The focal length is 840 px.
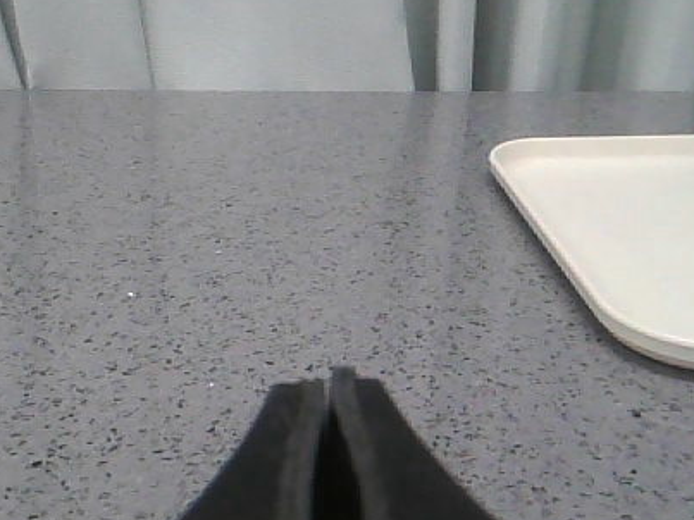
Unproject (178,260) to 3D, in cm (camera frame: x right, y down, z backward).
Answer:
(-7.0, 0.0, -34.8)

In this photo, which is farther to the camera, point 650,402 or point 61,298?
point 61,298

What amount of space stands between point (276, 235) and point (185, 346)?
9.8cm

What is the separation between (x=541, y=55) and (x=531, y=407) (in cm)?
41.7

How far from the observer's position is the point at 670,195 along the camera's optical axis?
1.391 feet

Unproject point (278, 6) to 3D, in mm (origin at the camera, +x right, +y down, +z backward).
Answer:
(-48, -176, -581)

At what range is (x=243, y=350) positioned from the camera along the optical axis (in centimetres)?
28.7

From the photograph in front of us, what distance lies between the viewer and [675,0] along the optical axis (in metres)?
0.608

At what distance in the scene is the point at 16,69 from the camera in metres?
0.586

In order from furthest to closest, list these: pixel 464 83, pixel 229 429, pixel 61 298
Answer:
1. pixel 464 83
2. pixel 61 298
3. pixel 229 429

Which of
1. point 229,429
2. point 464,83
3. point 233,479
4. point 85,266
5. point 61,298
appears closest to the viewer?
point 233,479

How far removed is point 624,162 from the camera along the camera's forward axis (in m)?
0.464

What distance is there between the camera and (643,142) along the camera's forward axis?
46.7 centimetres

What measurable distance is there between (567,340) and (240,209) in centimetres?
17.3

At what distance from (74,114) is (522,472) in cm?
40.5

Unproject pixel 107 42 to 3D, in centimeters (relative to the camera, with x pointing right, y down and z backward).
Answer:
(-16.6, -15.1, -58.1)

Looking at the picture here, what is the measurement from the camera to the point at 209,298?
32.0cm

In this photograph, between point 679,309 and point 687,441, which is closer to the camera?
point 687,441

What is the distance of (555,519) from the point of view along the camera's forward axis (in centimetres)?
21.9

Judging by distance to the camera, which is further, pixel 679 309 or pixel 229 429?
pixel 679 309

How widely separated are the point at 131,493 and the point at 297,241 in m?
0.165

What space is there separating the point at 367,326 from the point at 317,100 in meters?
0.308

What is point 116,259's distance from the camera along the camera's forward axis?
13.73 inches
